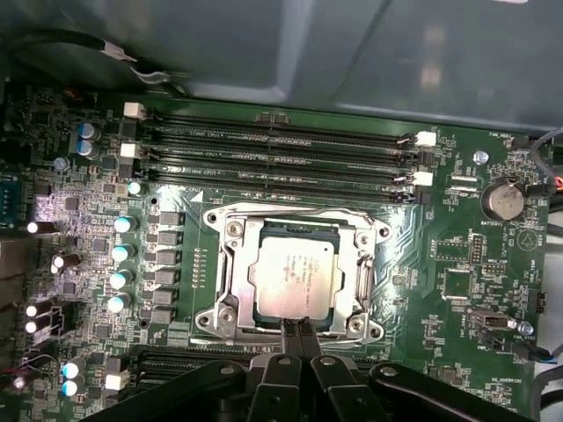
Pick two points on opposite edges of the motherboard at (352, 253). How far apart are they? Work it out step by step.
Real size ≈ 28.3 cm
Edges: (39, 253), (543, 253)
Size in the image = 543 − 39 = 504 px
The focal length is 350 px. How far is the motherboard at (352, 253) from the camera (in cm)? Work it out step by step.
Depth = focal length × real size / size in the image = 350 × 28.3 / 504 = 19.7 cm
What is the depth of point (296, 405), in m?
0.08
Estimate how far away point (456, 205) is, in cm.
19.7
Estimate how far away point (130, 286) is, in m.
0.19
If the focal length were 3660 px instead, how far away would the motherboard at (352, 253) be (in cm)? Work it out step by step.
Depth = focal length × real size / size in the image = 3660 × 28.3 / 504 = 205.5 cm
